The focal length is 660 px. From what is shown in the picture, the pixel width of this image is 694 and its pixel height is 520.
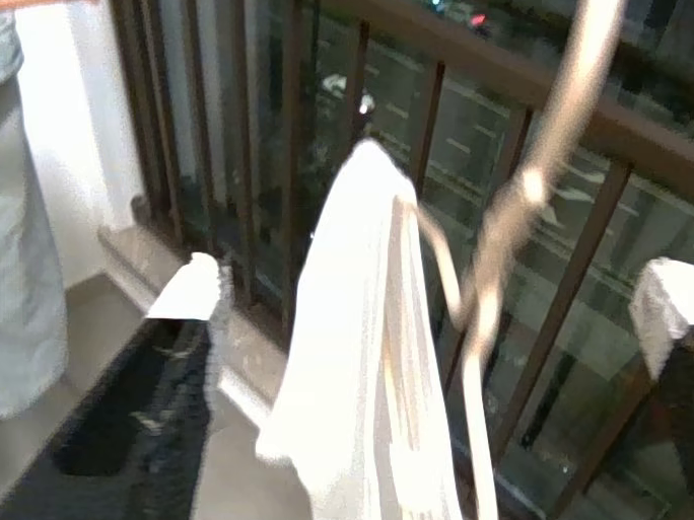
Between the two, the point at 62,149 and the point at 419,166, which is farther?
the point at 62,149

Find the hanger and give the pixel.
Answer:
(486, 238)

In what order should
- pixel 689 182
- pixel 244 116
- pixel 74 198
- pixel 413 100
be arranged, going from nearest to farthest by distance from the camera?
pixel 689 182 < pixel 413 100 < pixel 244 116 < pixel 74 198

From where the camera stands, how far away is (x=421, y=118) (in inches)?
33.32

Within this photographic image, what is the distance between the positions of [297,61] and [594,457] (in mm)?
706

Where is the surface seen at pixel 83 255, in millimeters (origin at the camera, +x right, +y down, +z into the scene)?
(-679, -9, 1731)

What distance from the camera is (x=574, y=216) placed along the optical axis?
29.11 inches

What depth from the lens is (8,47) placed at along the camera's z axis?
85.4cm

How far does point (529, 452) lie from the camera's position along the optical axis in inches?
40.22

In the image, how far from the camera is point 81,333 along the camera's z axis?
5.904ft

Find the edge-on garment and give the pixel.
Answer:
(359,390)

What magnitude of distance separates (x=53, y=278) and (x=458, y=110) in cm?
75.8

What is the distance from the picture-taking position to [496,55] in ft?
2.23

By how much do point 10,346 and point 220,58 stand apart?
1.972 feet

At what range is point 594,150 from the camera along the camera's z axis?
66.9 centimetres

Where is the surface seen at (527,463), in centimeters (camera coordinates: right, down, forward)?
(29.3, 33.2, 103.7)

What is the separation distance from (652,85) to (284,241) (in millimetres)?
757

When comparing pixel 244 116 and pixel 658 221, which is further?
pixel 244 116

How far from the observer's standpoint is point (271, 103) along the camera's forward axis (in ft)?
3.61
